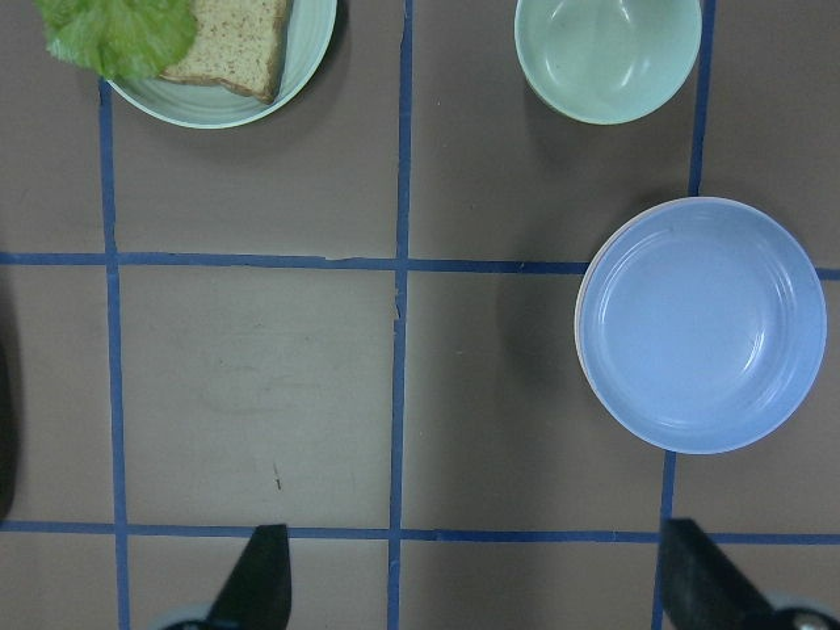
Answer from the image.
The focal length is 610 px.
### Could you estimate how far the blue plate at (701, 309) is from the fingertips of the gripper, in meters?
0.422 metres

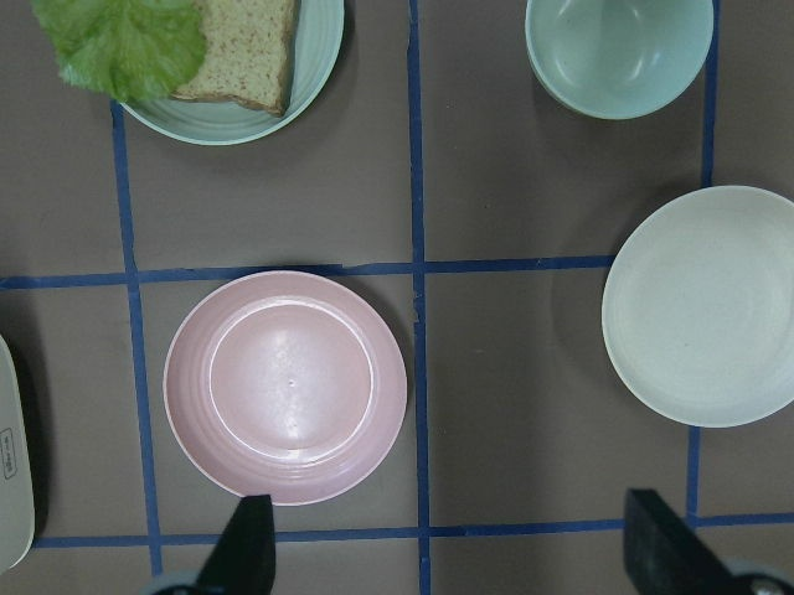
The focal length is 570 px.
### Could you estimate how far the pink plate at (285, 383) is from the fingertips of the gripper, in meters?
0.359 metres

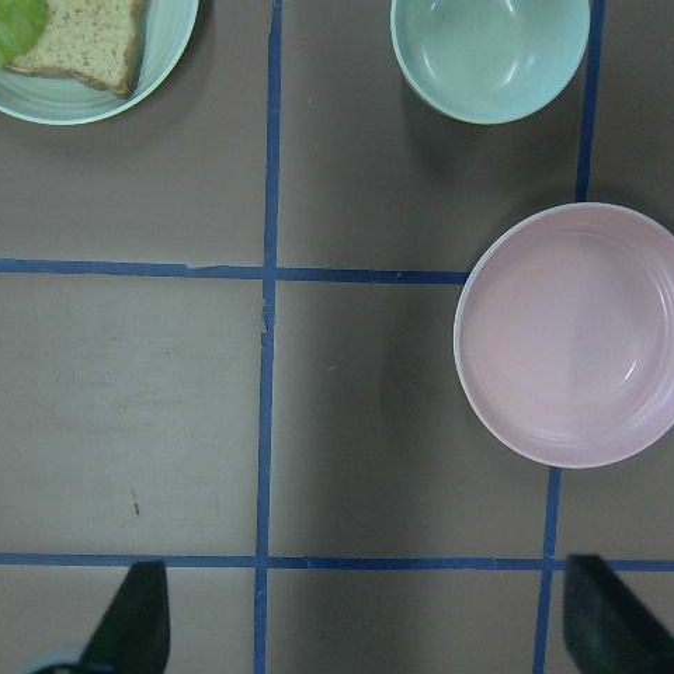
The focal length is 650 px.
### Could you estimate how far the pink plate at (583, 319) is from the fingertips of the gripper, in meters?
0.417 metres

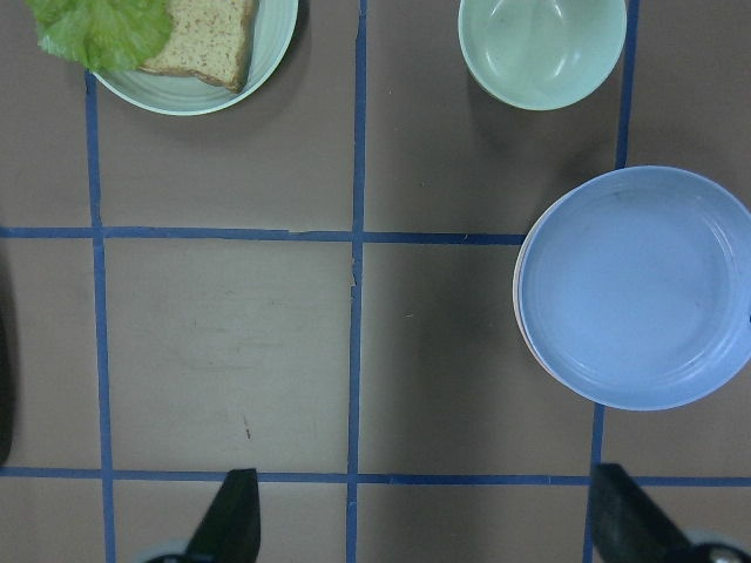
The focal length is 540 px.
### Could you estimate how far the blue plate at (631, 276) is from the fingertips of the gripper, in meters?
0.422 metres

